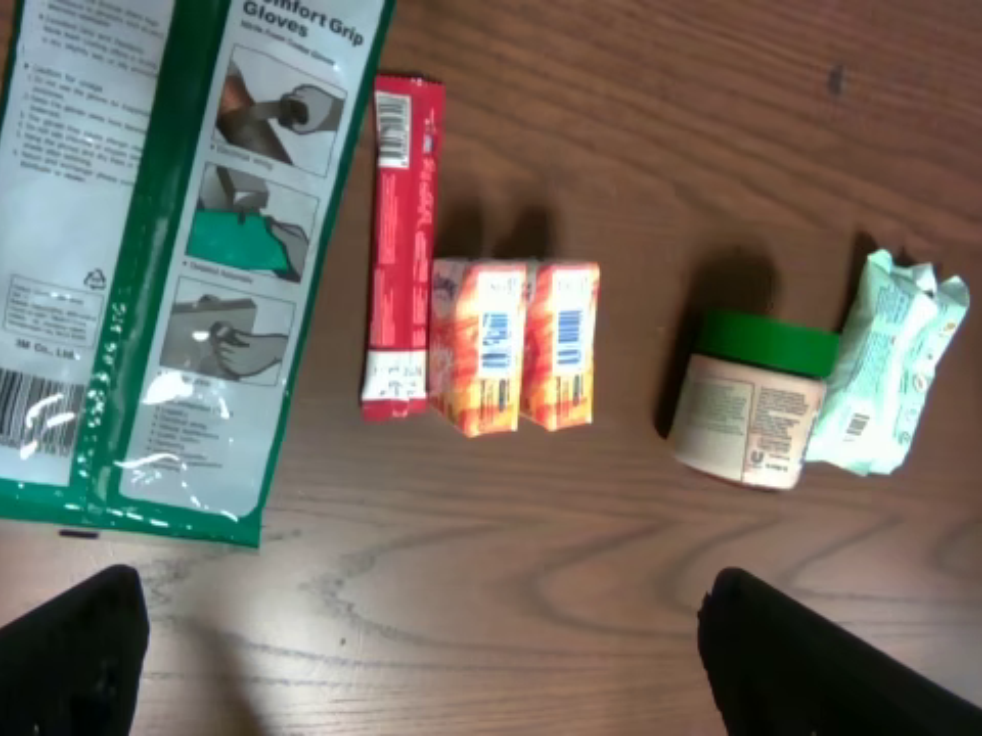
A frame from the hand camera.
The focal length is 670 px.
Guess how far the barcode @ (29, 401) is from the lens. Answer in cm. Roughly is fine.
I'd say 27 cm.
How much more forward travel do the fingers need to be level with the red packet @ (406, 95)? Answer in cm. Roughly is fine.
Estimated 25 cm.
Q: lateral offset of the barcode @ (29, 401) from the end effector's fingertips. Answer in cm. Roughly is fine.
Something like 16 cm left.
Give me the in-plane correction for aiming the gripper at the red packet @ (406, 95). Answer in cm. Roughly is fine.
1 cm left and 5 cm up should do it.
